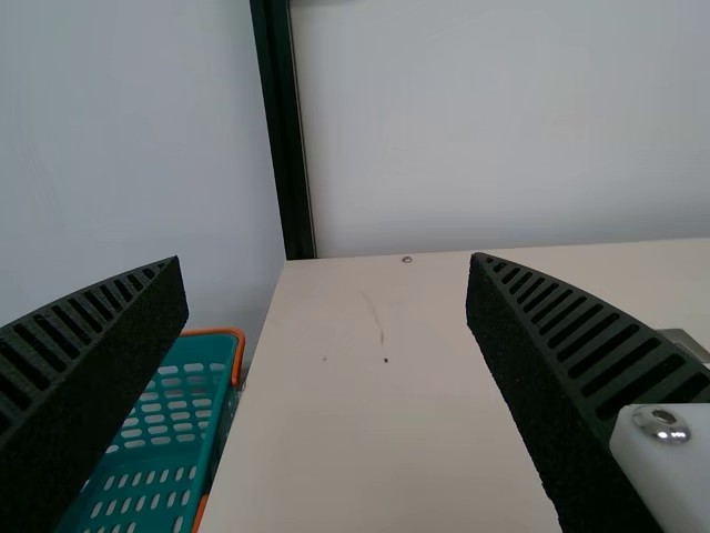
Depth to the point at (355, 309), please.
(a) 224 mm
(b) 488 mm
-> b
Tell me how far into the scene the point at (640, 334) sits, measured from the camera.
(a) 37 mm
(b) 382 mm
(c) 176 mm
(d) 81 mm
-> d
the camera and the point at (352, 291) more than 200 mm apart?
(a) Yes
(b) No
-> a
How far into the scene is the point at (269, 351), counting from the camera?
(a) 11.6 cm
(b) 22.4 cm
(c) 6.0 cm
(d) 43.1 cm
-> d
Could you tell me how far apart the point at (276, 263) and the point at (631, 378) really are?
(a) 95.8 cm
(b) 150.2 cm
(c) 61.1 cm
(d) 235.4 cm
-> c
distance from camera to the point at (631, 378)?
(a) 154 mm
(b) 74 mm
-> b
